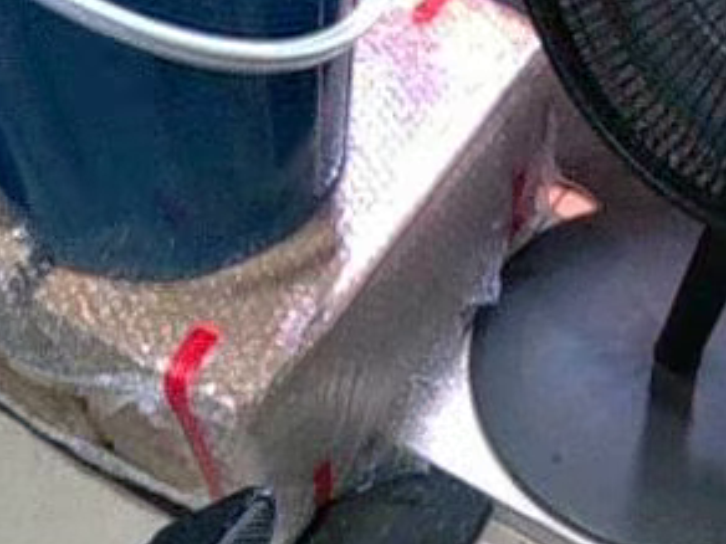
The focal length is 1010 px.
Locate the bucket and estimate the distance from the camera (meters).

(128, 23), 0.400 m

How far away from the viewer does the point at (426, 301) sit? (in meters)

0.717

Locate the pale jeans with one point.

No pale jeans visible

